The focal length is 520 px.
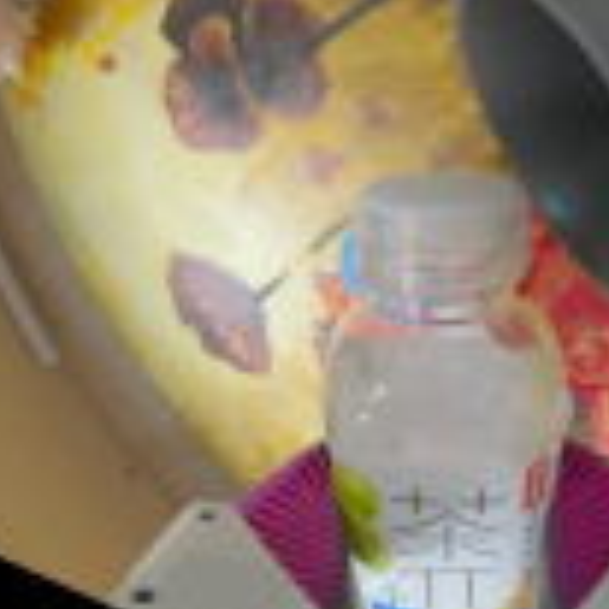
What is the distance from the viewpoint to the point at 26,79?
35.8 centimetres

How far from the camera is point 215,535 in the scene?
4.03 inches

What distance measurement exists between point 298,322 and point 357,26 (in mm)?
202

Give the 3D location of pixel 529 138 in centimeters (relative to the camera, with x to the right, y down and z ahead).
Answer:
(6.4, -4.8, 13.4)

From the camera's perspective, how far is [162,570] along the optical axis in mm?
88

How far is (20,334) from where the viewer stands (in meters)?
0.442

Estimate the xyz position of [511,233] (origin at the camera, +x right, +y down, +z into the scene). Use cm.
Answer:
(3.9, -1.3, 9.3)

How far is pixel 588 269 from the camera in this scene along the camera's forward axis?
0.124 meters

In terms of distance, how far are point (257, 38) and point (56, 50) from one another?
0.599ft

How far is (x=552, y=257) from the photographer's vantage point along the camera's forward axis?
0.235 metres

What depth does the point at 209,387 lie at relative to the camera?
0.424 metres

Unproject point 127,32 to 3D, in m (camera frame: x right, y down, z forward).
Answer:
(-0.138, -0.182, 0.317)

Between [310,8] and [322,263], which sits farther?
[322,263]

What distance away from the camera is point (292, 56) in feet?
0.959

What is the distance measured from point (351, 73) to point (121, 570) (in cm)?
43.9

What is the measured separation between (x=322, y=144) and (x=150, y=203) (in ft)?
0.457

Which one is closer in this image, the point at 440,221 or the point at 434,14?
the point at 440,221

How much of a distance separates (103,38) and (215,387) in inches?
11.12

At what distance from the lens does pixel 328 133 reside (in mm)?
306

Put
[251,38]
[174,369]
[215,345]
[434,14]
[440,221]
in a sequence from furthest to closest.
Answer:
[174,369] → [215,345] → [251,38] → [434,14] → [440,221]

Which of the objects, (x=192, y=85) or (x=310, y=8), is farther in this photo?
(x=192, y=85)

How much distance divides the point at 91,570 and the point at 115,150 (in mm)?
335

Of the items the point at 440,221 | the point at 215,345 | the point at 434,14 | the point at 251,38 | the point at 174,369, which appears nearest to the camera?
the point at 440,221
